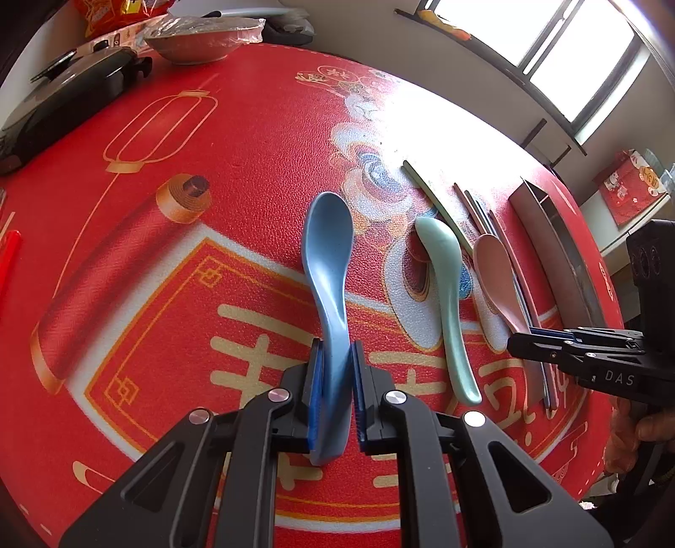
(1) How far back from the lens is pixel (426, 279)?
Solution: I'd estimate 174 millimetres.
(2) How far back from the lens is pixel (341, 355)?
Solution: I'd estimate 112 millimetres.
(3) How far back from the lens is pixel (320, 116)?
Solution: I'd estimate 238 millimetres.
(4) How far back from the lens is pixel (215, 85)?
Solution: I'd estimate 226 millimetres.
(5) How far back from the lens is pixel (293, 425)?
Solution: I'd estimate 70 millimetres.
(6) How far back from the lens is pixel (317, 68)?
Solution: I'd estimate 324 millimetres.
